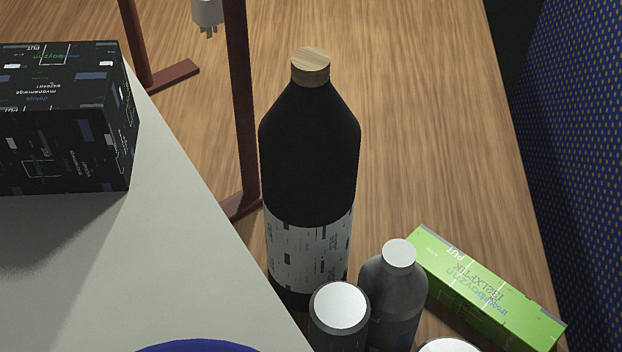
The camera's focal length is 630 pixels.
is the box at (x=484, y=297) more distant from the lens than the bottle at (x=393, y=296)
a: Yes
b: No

a: Yes

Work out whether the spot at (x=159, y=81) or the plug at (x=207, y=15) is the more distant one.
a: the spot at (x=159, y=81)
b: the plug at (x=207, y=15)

a: the spot at (x=159, y=81)

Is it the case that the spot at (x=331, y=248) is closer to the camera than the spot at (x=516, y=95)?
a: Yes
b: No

a: Yes

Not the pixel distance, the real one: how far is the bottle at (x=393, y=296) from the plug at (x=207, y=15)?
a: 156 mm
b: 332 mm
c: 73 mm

b: 332 mm

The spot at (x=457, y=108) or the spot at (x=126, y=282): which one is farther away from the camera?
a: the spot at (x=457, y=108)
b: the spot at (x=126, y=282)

a: the spot at (x=457, y=108)

